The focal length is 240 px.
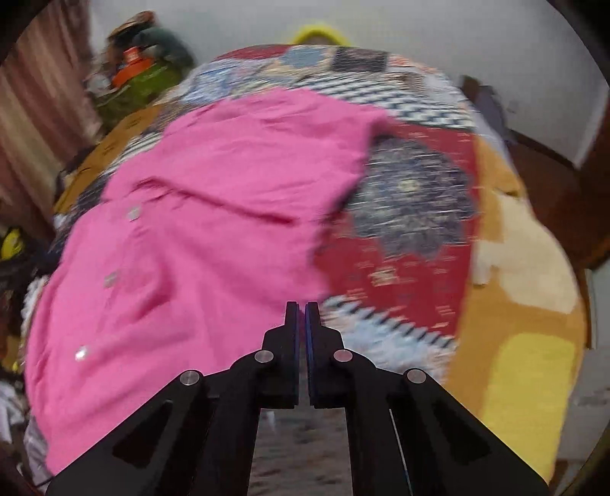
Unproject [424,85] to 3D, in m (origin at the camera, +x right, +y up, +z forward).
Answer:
(0.251, 0.331, 0.324)

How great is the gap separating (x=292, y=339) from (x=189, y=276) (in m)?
0.081

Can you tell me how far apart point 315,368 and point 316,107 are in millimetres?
254

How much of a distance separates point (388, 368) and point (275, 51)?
0.783 metres

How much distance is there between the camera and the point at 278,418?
0.335 ft

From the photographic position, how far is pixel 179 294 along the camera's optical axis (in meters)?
0.127

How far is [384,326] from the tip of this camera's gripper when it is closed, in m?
0.054

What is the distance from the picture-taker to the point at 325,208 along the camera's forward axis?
0.168 meters

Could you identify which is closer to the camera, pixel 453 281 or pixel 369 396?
pixel 369 396

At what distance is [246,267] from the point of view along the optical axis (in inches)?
5.46

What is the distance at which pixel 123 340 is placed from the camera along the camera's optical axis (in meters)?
0.109

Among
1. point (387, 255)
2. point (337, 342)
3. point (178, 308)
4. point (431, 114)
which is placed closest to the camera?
point (337, 342)

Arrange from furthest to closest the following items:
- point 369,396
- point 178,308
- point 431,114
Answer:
1. point 431,114
2. point 178,308
3. point 369,396

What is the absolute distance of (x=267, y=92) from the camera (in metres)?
0.247

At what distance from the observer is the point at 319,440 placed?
0.095 metres

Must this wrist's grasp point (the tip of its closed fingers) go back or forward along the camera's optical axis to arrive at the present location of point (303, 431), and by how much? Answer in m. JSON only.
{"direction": "back", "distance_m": 0.031}

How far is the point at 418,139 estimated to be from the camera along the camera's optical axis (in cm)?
18.2

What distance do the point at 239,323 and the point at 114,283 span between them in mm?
97

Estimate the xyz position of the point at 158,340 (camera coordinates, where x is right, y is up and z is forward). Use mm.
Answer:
(-81, -51, 114)

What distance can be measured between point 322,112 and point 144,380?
0.908 feet

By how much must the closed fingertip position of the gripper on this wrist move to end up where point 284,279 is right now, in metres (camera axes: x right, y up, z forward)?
(-0.008, 0.022, 0.007)

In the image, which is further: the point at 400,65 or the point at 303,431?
the point at 400,65

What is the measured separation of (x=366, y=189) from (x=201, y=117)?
0.250 meters

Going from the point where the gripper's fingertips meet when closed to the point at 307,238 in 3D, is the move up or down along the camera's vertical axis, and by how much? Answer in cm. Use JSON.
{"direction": "up", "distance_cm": 4.6}

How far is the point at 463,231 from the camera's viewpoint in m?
0.147

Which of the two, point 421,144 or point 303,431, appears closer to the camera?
point 303,431

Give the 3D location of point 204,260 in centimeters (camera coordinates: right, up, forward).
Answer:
(-5.7, -0.4, 13.8)
